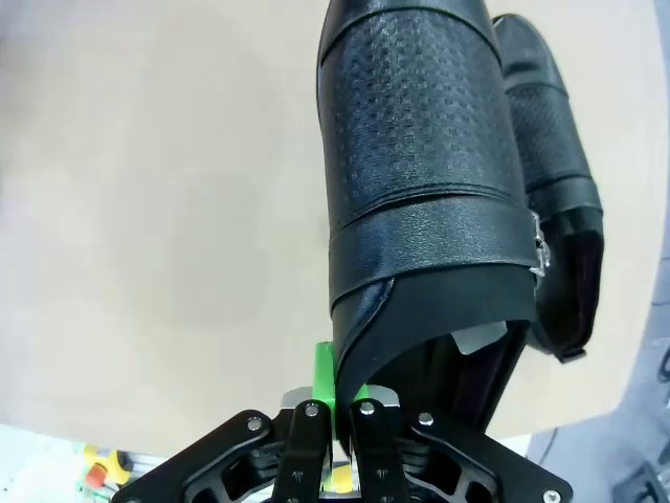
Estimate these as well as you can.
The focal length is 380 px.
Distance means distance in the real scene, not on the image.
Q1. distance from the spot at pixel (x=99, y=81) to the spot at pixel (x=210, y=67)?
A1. roughly 11.4 cm

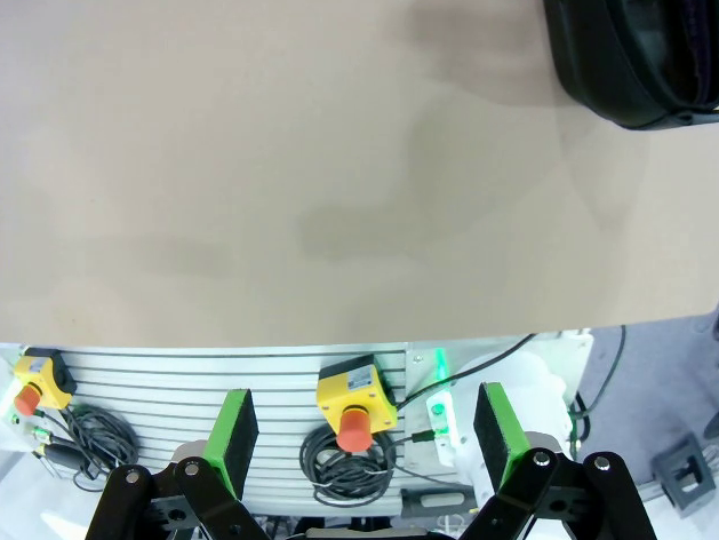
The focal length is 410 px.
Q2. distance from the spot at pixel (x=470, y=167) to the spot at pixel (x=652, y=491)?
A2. roughly 285.9 cm

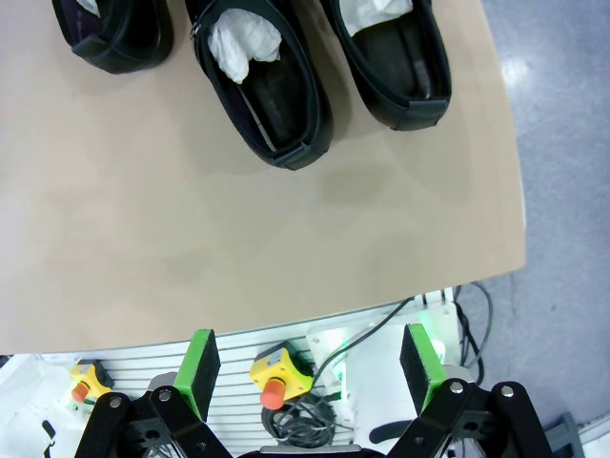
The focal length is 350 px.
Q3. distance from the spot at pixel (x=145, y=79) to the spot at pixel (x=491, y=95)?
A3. roughly 33.1 cm

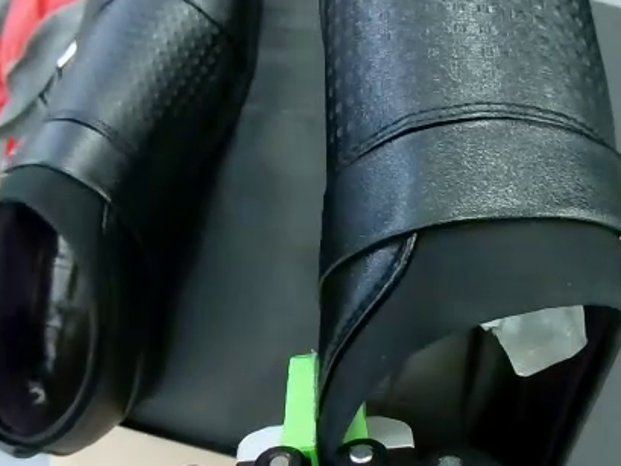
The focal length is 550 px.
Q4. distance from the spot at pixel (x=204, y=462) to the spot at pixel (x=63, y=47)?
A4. roughly 43.3 cm

